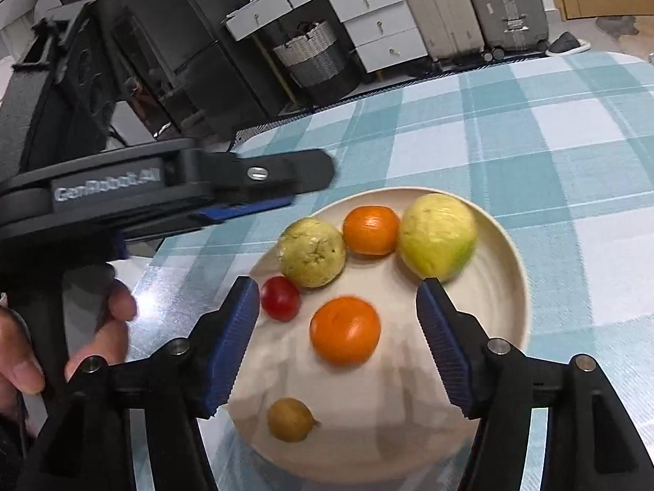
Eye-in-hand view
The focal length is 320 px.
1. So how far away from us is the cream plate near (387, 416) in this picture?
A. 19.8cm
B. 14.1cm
B
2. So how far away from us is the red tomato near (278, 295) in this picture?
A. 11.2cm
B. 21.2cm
B
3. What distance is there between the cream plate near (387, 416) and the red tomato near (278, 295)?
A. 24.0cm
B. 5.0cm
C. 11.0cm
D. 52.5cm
C
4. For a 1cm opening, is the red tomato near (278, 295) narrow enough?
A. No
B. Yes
A
